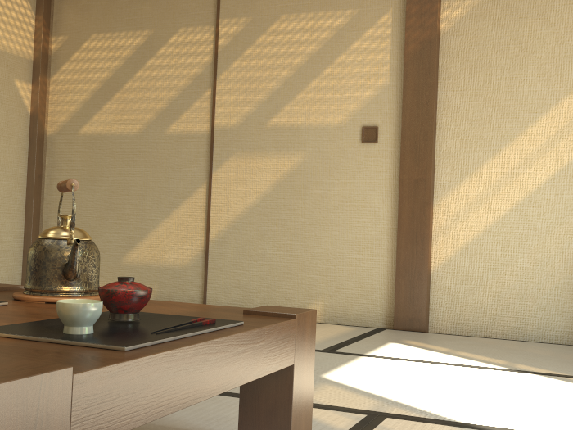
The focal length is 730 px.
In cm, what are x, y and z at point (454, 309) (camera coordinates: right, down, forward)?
(96, 54, 412)

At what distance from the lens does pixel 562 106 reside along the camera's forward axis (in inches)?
155

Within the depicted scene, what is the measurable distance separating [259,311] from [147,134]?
3567mm

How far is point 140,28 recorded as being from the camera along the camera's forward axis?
5054 millimetres

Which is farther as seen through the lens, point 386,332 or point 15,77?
point 15,77

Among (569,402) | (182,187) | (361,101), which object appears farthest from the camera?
(182,187)

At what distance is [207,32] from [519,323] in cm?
271

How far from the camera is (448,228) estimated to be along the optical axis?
4145mm

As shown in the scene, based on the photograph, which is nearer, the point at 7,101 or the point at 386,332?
the point at 386,332

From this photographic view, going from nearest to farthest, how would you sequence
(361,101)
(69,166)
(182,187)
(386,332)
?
1. (386,332)
2. (361,101)
3. (182,187)
4. (69,166)

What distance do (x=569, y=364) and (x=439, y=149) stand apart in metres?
1.51

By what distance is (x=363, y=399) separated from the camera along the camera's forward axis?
92.3 inches

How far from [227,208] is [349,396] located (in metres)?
2.48

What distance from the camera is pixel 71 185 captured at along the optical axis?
69.6 inches

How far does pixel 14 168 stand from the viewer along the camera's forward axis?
514 centimetres

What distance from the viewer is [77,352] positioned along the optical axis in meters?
1.07

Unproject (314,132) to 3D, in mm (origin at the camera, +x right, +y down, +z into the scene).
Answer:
(176, -513, 4498)

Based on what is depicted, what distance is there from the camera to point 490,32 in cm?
410

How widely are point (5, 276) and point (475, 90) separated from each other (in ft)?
11.1

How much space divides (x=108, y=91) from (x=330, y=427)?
373 centimetres

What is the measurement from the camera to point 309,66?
14.9 ft

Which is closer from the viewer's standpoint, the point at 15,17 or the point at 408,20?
the point at 408,20

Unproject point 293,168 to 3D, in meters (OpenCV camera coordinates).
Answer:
(0.04, -0.29, 4.54)
